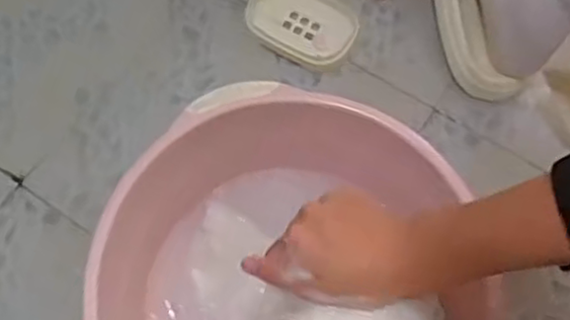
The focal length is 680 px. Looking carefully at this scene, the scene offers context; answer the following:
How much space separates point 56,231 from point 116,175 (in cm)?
7.6

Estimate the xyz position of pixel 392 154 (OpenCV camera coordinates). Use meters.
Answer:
(0.092, -0.005, 0.577)

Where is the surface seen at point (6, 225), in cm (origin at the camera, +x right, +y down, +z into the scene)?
(-26.6, 6.2, 66.2)

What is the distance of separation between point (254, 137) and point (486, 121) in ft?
0.827

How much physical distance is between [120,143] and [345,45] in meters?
0.250

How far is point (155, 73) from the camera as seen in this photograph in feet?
2.352

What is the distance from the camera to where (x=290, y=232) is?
45.4cm

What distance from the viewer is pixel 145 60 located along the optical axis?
2.376ft

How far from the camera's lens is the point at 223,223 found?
2.063ft

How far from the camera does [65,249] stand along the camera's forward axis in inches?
25.70

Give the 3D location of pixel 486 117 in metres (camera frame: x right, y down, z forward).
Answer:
(0.205, -0.044, 0.687)

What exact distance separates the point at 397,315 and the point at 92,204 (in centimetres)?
34.7

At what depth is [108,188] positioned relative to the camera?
0.674m

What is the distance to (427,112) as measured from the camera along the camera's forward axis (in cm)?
70.2

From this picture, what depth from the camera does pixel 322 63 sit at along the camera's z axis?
712 mm

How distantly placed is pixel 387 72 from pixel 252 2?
165 mm

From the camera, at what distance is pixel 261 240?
634 millimetres
